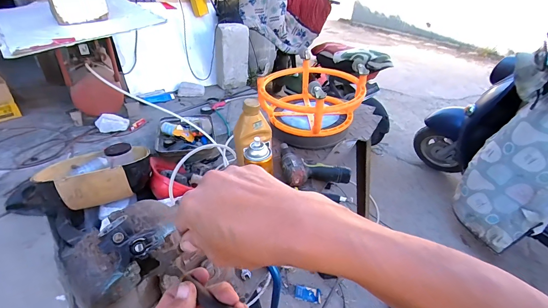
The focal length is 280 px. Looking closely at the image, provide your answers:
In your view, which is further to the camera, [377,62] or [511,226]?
[377,62]

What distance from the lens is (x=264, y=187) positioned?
23.2cm

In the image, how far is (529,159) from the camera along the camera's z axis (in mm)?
1168

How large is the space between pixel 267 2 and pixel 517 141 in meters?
1.55

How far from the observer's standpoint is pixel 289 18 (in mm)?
1945

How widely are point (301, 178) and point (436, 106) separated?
7.325 ft

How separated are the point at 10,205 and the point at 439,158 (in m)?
2.14

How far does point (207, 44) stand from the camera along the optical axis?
187.0 centimetres

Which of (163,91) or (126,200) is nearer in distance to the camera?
(126,200)

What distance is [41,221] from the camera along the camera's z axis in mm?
1025

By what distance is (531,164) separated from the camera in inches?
46.34

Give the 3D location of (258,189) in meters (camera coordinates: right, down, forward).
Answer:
(-0.013, 0.029, 0.230)

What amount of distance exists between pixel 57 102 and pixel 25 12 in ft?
1.57

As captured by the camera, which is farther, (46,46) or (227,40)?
(227,40)

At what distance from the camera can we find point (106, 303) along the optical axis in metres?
0.35

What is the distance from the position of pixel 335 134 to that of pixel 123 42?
4.681 ft

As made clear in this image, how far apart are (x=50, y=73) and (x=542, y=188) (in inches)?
104.36

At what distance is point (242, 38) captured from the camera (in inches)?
66.35

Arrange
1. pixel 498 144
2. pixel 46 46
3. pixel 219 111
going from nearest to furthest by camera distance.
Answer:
1. pixel 46 46
2. pixel 498 144
3. pixel 219 111

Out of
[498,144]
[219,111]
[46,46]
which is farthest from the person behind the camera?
[219,111]

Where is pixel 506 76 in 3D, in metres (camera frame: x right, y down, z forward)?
(0.961, -0.319, 1.163)

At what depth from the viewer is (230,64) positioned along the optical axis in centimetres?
177.7

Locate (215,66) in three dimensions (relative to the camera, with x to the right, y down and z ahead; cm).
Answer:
(-38.2, -56.9, 182.6)
